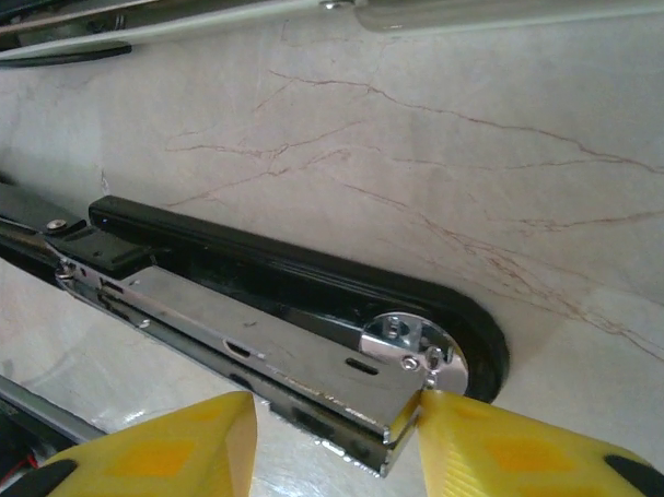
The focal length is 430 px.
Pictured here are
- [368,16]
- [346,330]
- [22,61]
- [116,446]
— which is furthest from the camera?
[22,61]

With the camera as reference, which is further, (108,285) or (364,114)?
(108,285)

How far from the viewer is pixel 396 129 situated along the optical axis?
9.5 cm

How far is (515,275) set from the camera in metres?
0.095

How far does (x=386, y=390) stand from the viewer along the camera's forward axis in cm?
8.8

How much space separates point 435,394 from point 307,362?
2.8cm

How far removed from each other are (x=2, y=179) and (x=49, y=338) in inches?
4.15

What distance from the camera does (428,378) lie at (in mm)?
106

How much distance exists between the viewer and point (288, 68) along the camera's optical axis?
0.103m

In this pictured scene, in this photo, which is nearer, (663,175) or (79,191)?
(663,175)

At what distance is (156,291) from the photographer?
0.400ft

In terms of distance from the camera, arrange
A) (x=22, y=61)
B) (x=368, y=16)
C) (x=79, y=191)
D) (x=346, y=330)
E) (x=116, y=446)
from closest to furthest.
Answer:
1. (x=116, y=446)
2. (x=368, y=16)
3. (x=346, y=330)
4. (x=22, y=61)
5. (x=79, y=191)

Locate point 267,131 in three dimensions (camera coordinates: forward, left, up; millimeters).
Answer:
(114, 17, 31)

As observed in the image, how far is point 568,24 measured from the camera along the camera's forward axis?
0.073 meters

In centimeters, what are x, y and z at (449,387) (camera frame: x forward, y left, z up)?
(10.4, -2.8, -3.4)

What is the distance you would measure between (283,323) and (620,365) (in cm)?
7.5

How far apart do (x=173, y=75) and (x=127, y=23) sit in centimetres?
3.1

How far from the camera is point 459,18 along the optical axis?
0.263 ft

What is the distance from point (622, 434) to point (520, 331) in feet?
0.104

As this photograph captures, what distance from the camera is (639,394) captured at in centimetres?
9.1

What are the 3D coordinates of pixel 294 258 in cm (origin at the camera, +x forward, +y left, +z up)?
(11.9, 1.0, -0.3)

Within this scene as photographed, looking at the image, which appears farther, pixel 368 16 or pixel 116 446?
pixel 368 16
